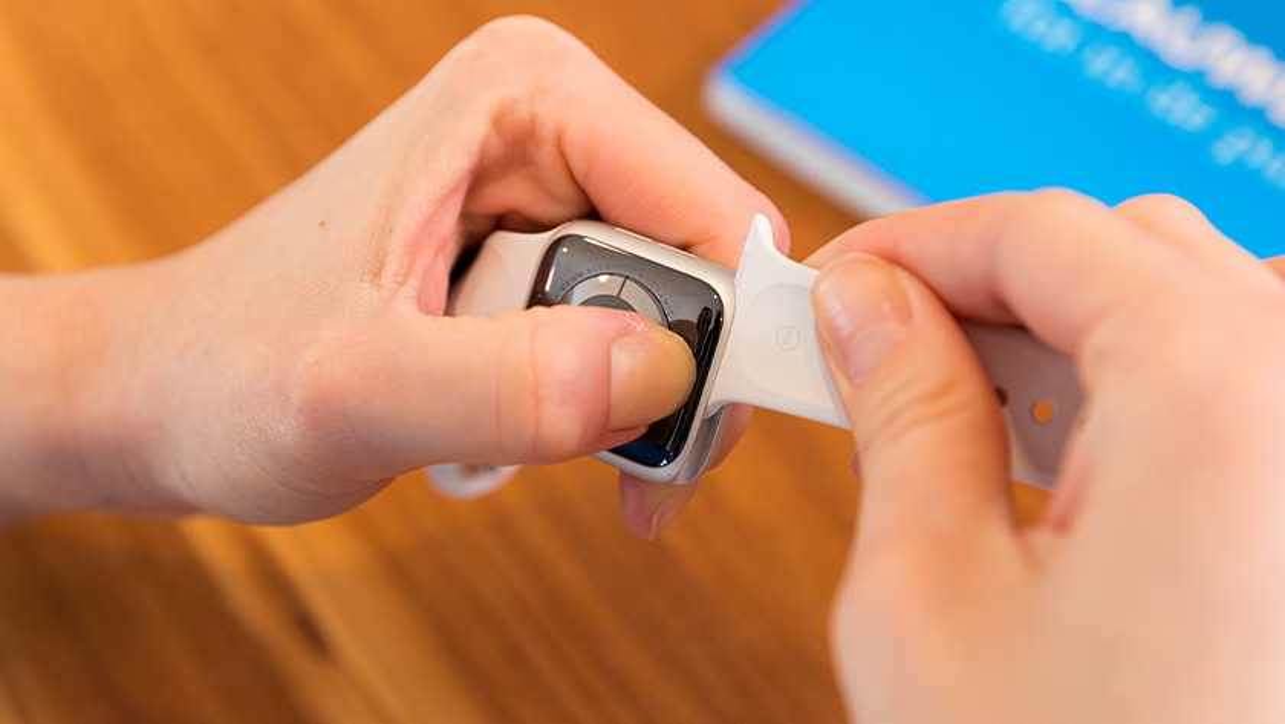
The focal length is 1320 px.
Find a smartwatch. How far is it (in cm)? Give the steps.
Location: (733, 345)
Opposite edges: (453, 290), (1077, 409)
Apparent size = sqrt((1077 - 453)^2 + (409 - 290)^2) = 635 px
Real size ≈ 10.7 cm
Depth = focal length * real size / apparent size = 1320 * 10.7 / 635 = 22.2 cm
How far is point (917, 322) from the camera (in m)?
0.185
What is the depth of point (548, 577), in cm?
27.9
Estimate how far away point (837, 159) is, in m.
0.319
